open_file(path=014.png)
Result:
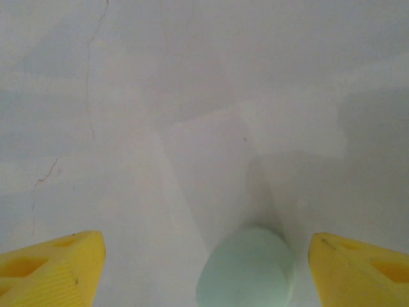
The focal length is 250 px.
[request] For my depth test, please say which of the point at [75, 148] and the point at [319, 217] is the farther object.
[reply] the point at [75, 148]
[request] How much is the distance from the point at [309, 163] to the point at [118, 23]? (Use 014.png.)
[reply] ~0.15 metres
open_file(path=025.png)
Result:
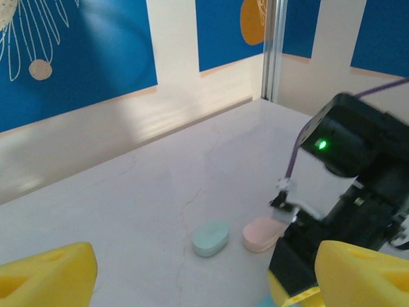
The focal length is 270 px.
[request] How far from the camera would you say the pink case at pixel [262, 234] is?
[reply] ~0.39 metres
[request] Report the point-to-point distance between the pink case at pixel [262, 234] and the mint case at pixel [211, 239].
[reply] ~0.07 metres
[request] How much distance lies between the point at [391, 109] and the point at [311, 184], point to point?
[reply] ~0.33 metres
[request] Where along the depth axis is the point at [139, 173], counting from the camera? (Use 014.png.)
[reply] ~0.18 metres
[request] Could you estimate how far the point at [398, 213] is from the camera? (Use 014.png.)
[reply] ~0.10 metres
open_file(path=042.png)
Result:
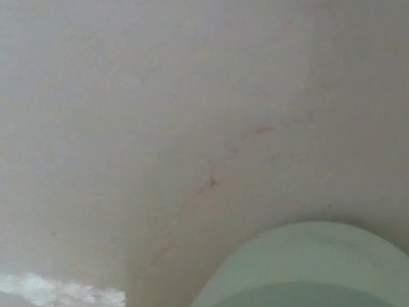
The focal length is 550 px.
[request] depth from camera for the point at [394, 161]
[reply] ~0.08 metres
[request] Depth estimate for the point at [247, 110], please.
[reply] ~0.08 metres
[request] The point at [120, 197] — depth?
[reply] ~0.09 metres
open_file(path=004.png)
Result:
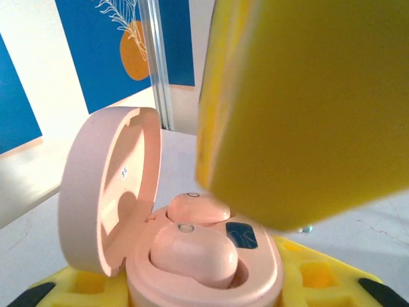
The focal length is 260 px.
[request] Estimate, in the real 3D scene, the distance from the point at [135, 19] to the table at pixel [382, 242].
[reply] ~0.77 metres
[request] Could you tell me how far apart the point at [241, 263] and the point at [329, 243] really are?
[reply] ~0.43 metres
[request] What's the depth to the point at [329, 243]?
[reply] ~0.42 metres
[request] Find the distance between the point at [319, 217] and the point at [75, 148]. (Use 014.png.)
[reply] ~0.20 metres
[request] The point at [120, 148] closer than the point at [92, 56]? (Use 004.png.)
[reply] yes
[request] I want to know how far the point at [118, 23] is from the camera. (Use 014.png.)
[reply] ~0.17 metres
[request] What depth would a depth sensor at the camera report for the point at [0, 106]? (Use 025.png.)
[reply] ~0.46 metres
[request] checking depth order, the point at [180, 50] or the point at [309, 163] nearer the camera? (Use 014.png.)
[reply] the point at [309, 163]
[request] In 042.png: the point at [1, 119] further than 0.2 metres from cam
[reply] no
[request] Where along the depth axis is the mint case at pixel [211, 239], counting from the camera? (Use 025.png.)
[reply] ~0.39 metres
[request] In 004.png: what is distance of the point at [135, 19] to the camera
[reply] ~0.72 metres
